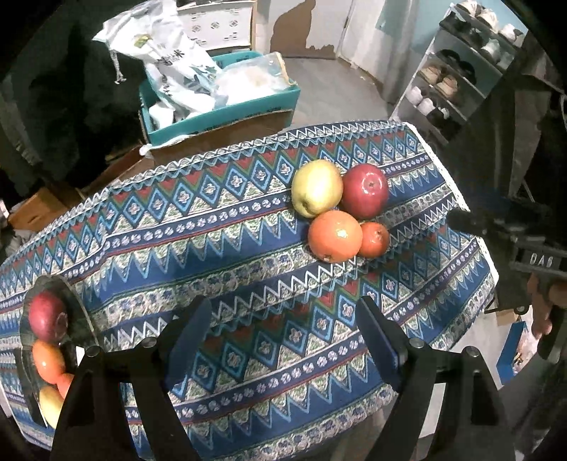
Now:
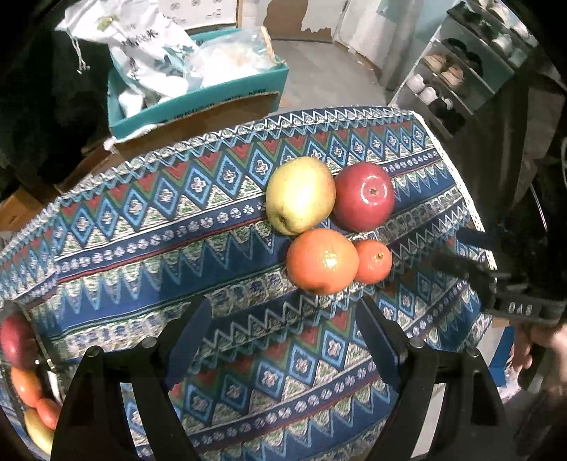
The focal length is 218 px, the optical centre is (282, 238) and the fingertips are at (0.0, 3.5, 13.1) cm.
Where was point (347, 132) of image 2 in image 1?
[351, 142]
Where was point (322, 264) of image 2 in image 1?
[335, 234]
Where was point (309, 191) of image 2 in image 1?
[325, 183]
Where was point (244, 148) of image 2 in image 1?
[271, 154]
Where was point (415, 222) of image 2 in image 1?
[409, 213]
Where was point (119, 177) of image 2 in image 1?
[168, 173]
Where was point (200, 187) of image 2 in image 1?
[237, 183]
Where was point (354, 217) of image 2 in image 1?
[358, 205]
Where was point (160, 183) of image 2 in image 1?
[205, 179]
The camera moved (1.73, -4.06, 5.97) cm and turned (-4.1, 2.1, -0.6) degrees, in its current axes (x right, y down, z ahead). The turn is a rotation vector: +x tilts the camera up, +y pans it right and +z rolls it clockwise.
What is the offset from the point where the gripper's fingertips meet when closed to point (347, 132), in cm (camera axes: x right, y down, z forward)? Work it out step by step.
In image 1: (351, 142)
Lens distortion: too large to triangulate
Depth ~ 26.8 cm
Right of the camera ~ 9.2 cm
Down from the camera ~ -14.9 cm
Offset = (right, down, depth) - fingertips = (9.2, -14.9, 26.8) - (0.0, 3.5, 13.1) = (9.2, -18.4, 13.7) cm
Between the fingers? no
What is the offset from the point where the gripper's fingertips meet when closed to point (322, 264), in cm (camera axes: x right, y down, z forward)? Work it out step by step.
In image 1: (335, 234)
Lens distortion: small
Without the rotation = (335, 234) rotated by (4.1, -2.1, 0.6) degrees = (327, 219)
Shift in y = 219 - 264 = -45 px
Pixels from centre = 219 - 238 = -19 px
Depth = (focal length * move down - pixels from centre * move ahead) / shift = (218 * (-4.06) - (-19) * 5.97) / (-45) = (-885.08 - (-113.43)) / (-45) = -771.65 / (-45) = 17.1 cm
Right of the camera = (x - centre x) * depth / focal length = (322 - 282) * 17.1 / 218 = 3.1 cm
Down from the camera = (y - centre y) * depth / focal length = (264 - 238) * 17.1 / 218 = 2.0 cm
Offset = (right, down, depth) - fingertips = (3.1, 2.0, 17.1) - (0.0, 3.5, 13.1) = (3.1, -1.5, 4.0) cm
Between the fingers? no
